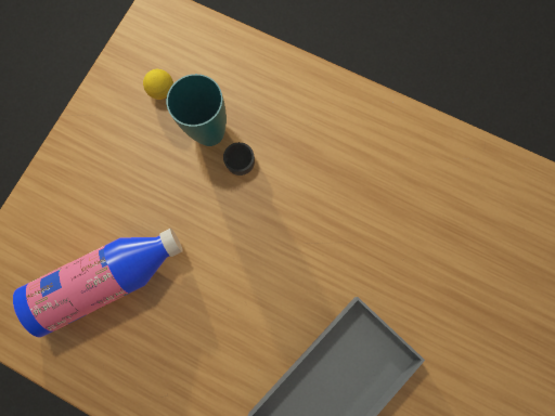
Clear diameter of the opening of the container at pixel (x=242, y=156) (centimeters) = 3.2 centimetres
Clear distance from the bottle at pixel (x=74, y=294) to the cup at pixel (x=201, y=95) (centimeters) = 10.6 centimetres
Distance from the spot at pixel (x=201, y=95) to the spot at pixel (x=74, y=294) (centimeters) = 26.0 centimetres
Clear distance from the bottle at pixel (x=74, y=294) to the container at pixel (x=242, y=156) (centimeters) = 9.7 centimetres
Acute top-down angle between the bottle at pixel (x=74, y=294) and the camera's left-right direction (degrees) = 27 deg
